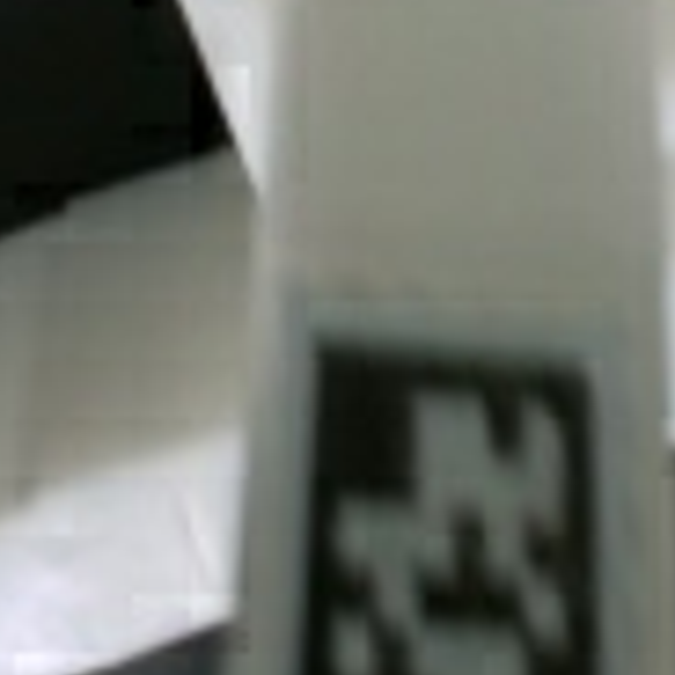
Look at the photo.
Camera-to-spot at (x=590, y=267) range (inches)?

3.4

Which one is closer up, the spot at (x=443, y=172) or the spot at (x=69, y=517)?

spot at (x=443, y=172)

How far away from the viewer does the spot at (x=363, y=539) sit (inches)?

3.2

How far away does the spot at (x=414, y=231) sit from the point where this was shot (inches)?

3.5

How far off is the spot at (x=84, y=451) from whoever took this picture (inches)?

5.9

Estimate the real-world distance between the spot at (x=69, y=517) and the spot at (x=590, y=267). (Unit: inches)

3.3

